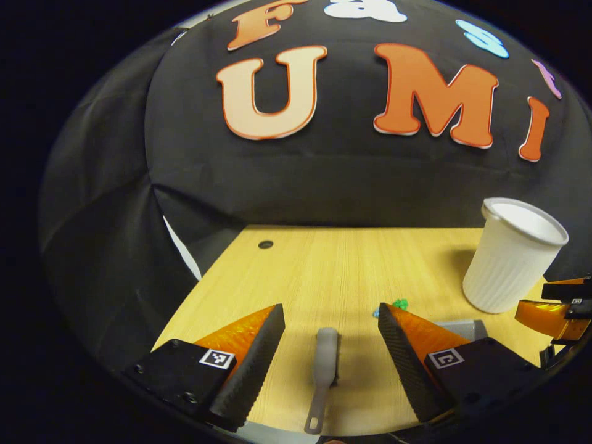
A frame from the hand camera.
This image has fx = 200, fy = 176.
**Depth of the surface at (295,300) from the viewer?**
Roughly 38 centimeters.

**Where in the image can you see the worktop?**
(319,264)

